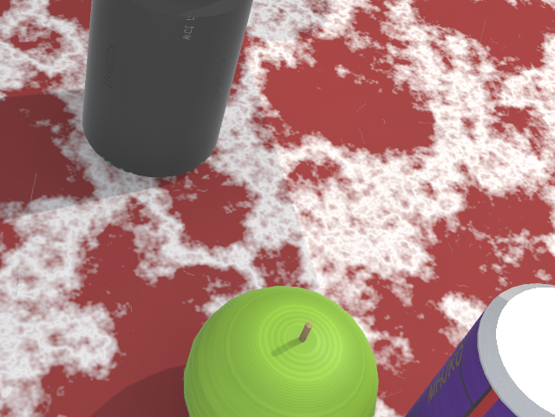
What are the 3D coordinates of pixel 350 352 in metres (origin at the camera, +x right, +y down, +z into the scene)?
(0.027, 0.052, 0.345)

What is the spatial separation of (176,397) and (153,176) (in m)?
0.111

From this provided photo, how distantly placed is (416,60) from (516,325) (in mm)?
295

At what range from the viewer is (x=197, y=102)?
415 millimetres

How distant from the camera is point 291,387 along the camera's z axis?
330mm

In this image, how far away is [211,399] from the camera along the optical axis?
33.8 cm

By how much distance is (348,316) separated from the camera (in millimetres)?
360

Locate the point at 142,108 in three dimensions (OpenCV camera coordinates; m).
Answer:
(-0.059, -0.044, 0.412)

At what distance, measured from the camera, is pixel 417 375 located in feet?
1.383

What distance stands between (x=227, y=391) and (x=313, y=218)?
0.480ft

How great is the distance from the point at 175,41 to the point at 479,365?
18.3cm

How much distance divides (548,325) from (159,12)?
19.0 cm

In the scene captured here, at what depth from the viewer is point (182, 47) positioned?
383 mm

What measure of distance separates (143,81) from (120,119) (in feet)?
0.097

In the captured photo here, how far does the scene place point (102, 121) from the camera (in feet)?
1.413

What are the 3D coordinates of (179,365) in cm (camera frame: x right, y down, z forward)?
(-4.2, 6.6, 39.9)

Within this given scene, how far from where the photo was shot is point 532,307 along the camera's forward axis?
0.287 m

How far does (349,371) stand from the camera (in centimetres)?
34.0
